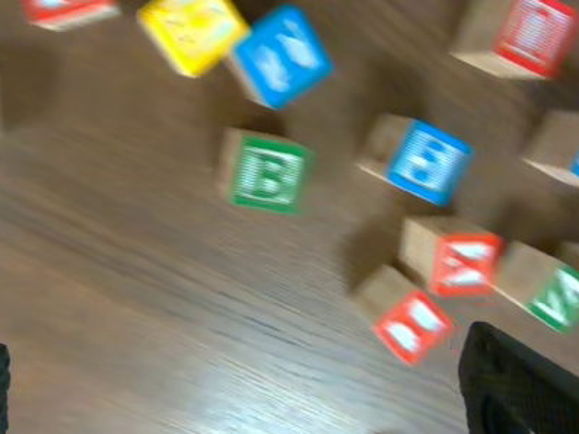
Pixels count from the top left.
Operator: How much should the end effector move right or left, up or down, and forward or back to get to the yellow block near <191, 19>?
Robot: Left by 1.0 cm; up by 5.2 cm; forward by 12.5 cm
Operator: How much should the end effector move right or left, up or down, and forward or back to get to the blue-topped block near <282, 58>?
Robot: Right by 2.6 cm; up by 3.7 cm; forward by 12.6 cm
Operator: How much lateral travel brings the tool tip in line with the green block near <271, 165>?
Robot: Right by 2.3 cm
